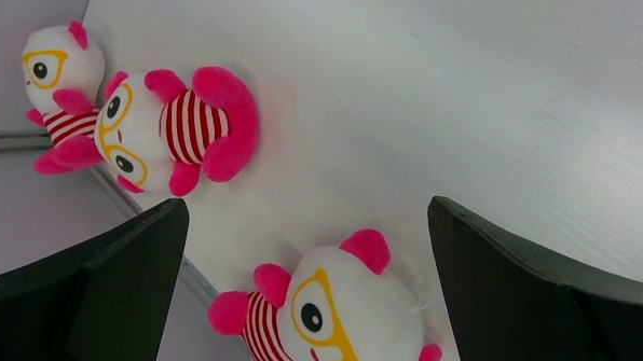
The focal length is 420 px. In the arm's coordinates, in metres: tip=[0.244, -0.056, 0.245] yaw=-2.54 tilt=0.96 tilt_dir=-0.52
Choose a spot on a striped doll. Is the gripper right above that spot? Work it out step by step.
Striped doll: at (164, 133)
Where the gripper would land: (459, 167)
Gap right in the image ≈ -0.260 m
Gap up in the image ≈ 0.031 m
Image right, in the arm's axes = (cos(yaw), sin(yaw)) = (cos(-2.54), sin(-2.54)) = (-0.824, -0.566)
Image up, in the arm's axes = (-sin(yaw), cos(yaw)) = (0.566, -0.824)
Move = gap right × image right + gap up × image up = -0.260 × (-0.824, -0.566) + 0.031 × (0.566, -0.824) = (0.232, 0.122) m
New position = tip + move = (0.244, -0.056) + (0.232, 0.122) = (0.476, 0.066) m
Distance to move = √(0.232² + 0.122²) = 0.262 m
Lined up (within 0.02 m)? 0.262 ≥ 0.02, so no
